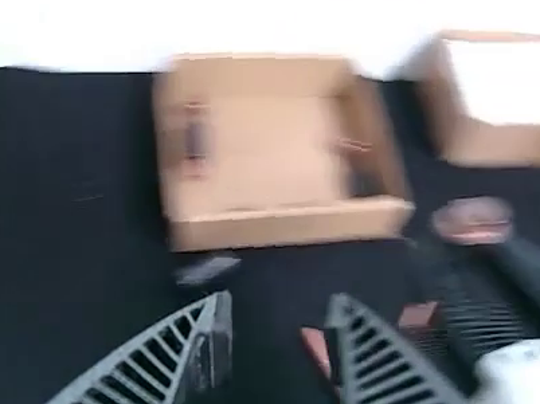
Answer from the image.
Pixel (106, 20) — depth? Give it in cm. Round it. 50 centimeters
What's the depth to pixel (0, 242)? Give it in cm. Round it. 42 centimeters
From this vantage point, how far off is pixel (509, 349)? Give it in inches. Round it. 8 inches
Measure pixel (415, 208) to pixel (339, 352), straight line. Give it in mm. 395 millimeters
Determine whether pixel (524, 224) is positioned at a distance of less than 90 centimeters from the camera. yes
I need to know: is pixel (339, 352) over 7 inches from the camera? no
